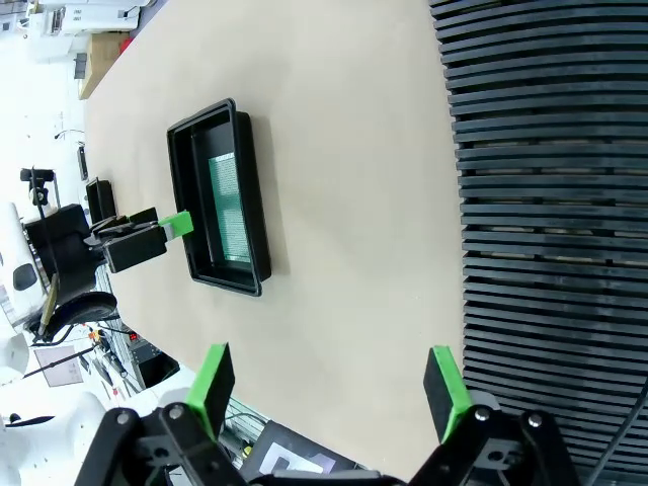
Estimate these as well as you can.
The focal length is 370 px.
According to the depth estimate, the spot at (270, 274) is 14.6 in from the camera.
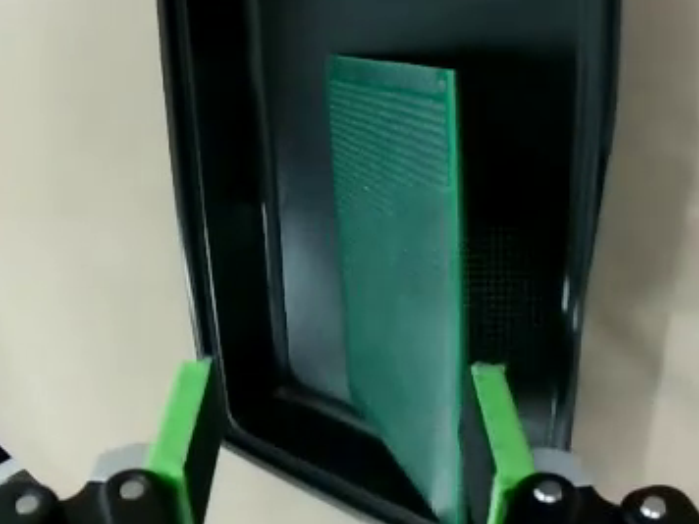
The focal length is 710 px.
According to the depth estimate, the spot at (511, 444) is 4.5 in from the camera.
